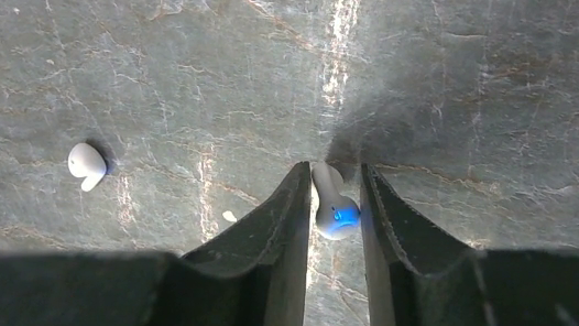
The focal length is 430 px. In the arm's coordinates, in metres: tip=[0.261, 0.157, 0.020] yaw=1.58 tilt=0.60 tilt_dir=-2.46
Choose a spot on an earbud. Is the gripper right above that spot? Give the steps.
Earbud: at (85, 162)
Where the gripper would land: (347, 159)
Error right in the picture ≈ -0.134 m
Error up in the picture ≈ -0.027 m
Picture right, in the arm's axes = (cos(yaw), sin(yaw)) = (cos(1.58), sin(1.58)) = (-0.009, 1.000)
Picture up, in the arm's axes = (-sin(yaw), cos(yaw)) = (-1.000, -0.009)
Move = error right · picture right + error up · picture up = -0.134 · (-0.009, 1.000) + (-0.027) · (-1.000, -0.009) = (0.028, -0.134) m
Goal = tip + move = (0.261, 0.157) + (0.028, -0.134) = (0.289, 0.023) m
Length of the move = √(0.028² + (-0.134)²) = 0.137 m
Lined up (within 0.02 m)? 0.137 ≥ 0.02, so no
